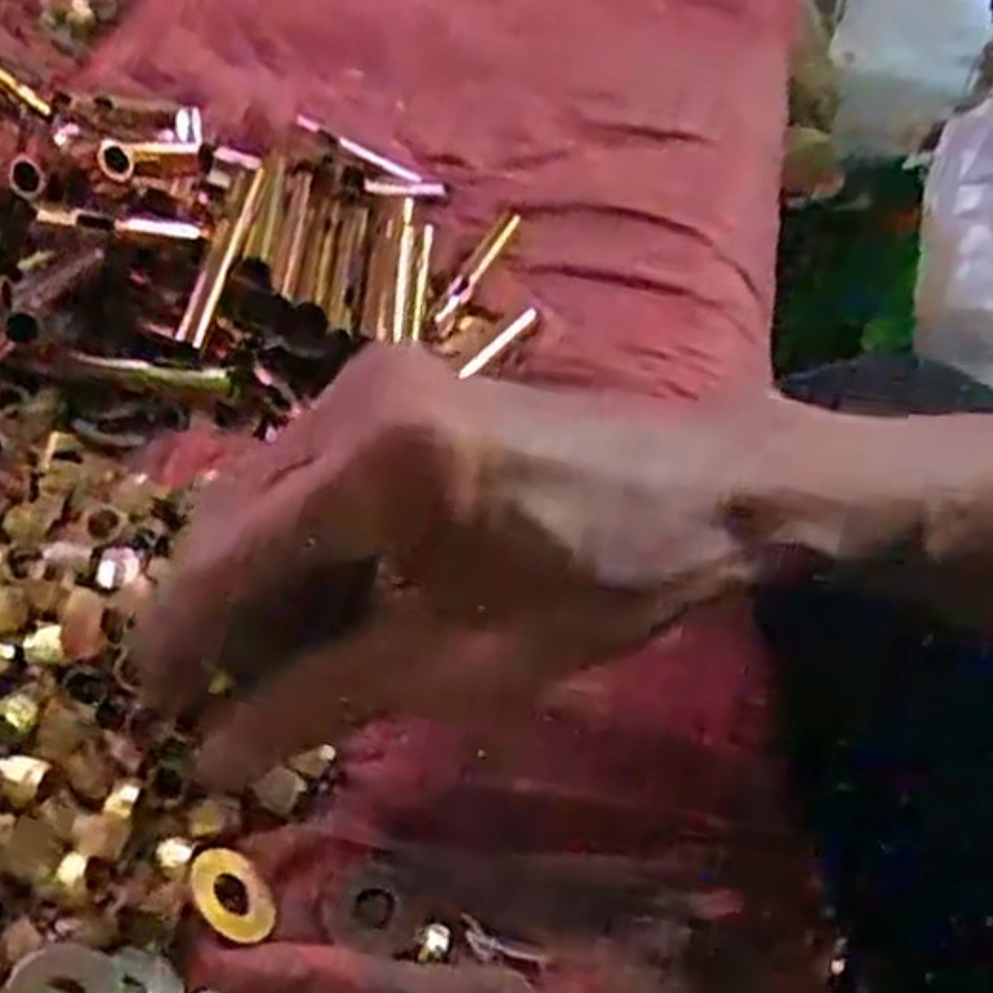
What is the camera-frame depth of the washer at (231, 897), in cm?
29.4
